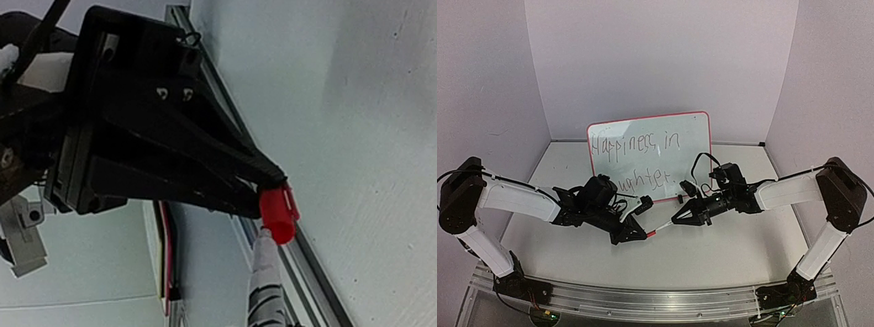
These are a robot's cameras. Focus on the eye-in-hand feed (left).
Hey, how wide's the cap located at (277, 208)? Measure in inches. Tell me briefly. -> The cap located at (277, 208) measures 0.6 in across.
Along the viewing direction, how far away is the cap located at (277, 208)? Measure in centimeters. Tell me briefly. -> Measured from the camera, the cap located at (277, 208) is 16.2 cm away.
